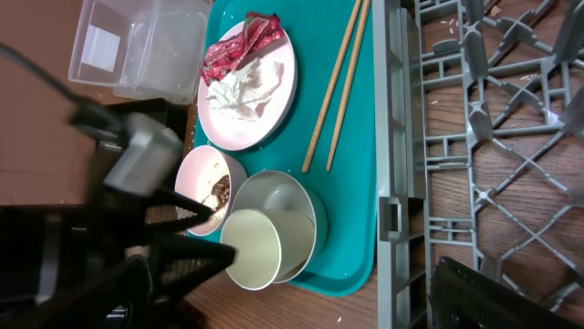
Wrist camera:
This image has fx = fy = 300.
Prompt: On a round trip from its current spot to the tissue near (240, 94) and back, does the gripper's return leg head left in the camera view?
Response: no

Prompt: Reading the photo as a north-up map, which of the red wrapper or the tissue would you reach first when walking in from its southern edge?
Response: the tissue

